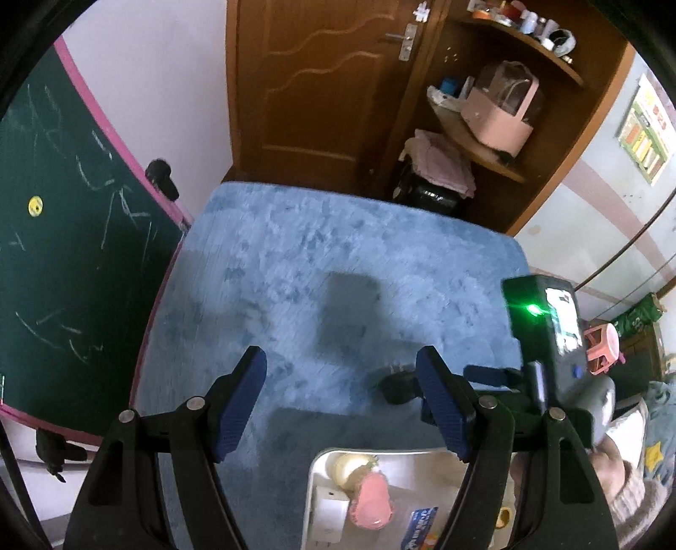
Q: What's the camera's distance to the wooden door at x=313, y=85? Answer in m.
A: 0.919 metres
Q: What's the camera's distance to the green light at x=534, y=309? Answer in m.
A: 0.115 metres
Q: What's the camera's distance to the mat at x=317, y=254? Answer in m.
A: 0.375 metres
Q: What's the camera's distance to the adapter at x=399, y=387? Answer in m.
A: 0.278 metres
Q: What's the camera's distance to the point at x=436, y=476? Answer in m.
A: 0.242 metres
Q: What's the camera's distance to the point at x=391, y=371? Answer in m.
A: 0.306 metres
